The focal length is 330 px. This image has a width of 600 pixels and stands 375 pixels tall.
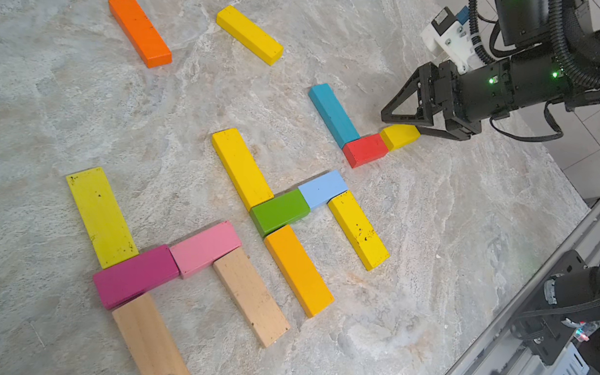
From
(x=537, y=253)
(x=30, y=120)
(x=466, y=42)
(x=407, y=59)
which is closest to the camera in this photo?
(x=30, y=120)

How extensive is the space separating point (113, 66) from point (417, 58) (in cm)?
46.7

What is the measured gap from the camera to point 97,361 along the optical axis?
263 mm

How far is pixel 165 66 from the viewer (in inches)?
15.83

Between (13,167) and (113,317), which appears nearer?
(113,317)

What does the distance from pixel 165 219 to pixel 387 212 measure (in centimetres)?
25.2

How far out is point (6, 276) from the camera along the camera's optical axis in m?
0.271

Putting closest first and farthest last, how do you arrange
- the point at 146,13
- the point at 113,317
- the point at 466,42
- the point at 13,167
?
the point at 113,317 → the point at 13,167 → the point at 466,42 → the point at 146,13

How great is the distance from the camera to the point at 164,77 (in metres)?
0.394

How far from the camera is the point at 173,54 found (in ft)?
1.357

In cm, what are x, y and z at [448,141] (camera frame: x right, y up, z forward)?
(23.7, 6.8, 49.9)

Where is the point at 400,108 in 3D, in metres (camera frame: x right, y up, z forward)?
(0.142, 0.103, 0.449)

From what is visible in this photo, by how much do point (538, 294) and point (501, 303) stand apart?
53 millimetres

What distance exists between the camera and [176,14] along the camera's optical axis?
1.457 feet

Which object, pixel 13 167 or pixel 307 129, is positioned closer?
pixel 13 167

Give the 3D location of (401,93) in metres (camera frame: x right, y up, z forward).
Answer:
(0.133, 0.113, 0.416)

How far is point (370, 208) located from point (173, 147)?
0.755ft

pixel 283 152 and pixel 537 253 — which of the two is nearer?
pixel 283 152

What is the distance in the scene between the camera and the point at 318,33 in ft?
1.690

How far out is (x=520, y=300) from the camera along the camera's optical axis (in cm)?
40.8

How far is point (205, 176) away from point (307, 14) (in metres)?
0.323

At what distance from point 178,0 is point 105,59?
13.6cm

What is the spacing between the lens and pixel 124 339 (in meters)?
0.269
